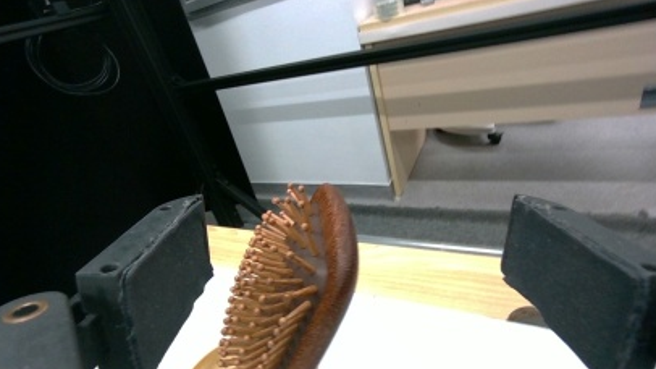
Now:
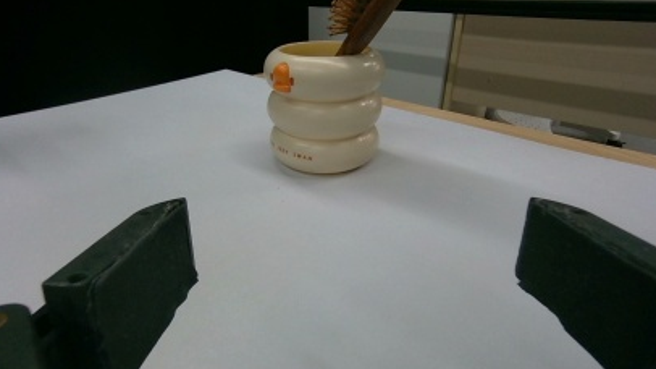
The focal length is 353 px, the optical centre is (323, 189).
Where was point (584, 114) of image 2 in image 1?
[520, 111]
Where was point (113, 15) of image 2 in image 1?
[4, 174]
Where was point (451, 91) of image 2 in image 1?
[387, 122]
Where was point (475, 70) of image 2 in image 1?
[403, 98]
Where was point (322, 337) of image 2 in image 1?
out of view
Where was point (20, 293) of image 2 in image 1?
out of view
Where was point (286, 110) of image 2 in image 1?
out of view
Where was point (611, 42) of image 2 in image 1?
[521, 43]
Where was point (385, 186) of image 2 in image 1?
out of view
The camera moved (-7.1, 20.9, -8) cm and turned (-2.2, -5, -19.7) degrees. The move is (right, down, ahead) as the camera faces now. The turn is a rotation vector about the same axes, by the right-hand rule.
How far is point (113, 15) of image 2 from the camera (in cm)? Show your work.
In image 1: (4, 174)
Lens distortion: small
Corrected for the turn = (4, 174) rotated by (2.2, 5, 19.7) degrees = (77, 67)
Shift in y = 67 - 15 = 52 px
Pixels from centre = 67 - 189 = -122 px
Depth = (focal length × move down - pixels from centre × move ahead) / shift = (353 × 20.9 - (-122) × (-8)) / 52 = (7377.7 - 976) / 52 = 6401.7 / 52 = 123.1 cm
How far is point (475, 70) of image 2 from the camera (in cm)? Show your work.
In image 1: (403, 98)
Lens distortion: small
Corrected for the turn = (403, 98) rotated by (2.2, 5, 19.7) degrees = (466, 120)
Shift in y = 120 - 70 = 50 px
Pixels from centre = 120 - 189 = -69 px
Depth = (focal length × move down - pixels from centre × move ahead) / shift = (353 × 20.9 - (-69) × (-8)) / 50 = (7377.7 - 552) / 50 = 6825.7 / 50 = 136.5 cm
